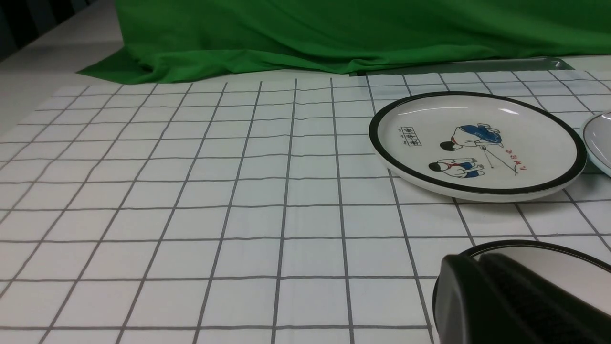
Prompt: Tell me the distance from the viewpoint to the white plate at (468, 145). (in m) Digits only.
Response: 0.419

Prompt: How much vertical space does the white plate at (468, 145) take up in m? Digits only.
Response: 0.023

